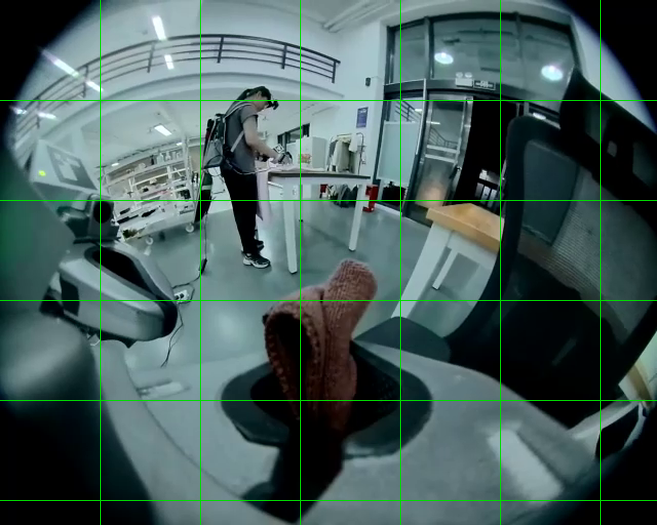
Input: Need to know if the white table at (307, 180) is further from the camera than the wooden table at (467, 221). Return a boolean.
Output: true
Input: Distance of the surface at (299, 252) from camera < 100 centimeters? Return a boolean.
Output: false
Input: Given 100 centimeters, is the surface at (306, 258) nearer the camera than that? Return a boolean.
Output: false
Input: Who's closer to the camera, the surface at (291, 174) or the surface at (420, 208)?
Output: the surface at (291, 174)
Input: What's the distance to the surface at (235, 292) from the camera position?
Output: about 101.1 centimeters
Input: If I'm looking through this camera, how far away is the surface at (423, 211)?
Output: about 248.2 centimeters
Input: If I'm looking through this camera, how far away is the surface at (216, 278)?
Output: about 110.7 centimeters
